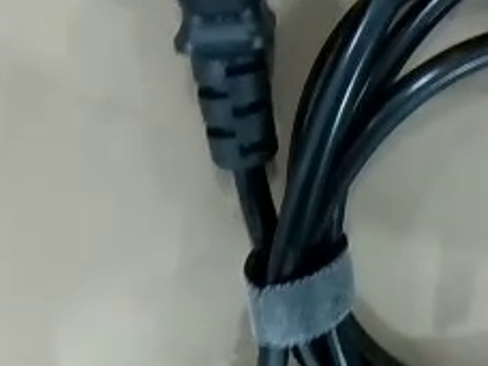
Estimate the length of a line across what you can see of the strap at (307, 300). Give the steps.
True size ≈ 2.0 cm
Endpoints: (254, 324), (351, 281)
Size in the image = √((351 − 254)² + (324 − 281)²) = 106 px
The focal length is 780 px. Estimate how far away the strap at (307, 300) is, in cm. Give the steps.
Depth = focal length × true size ÷ size in the image = 780 × 2.0 ÷ 106 = 14.7 cm
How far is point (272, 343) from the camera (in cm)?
14.4
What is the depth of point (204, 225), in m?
0.15
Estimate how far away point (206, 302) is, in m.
0.16
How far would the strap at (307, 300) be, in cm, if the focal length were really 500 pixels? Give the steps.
Depth = focal length × true size ÷ size in the image = 500 × 2.0 ÷ 106 = 9.4 cm
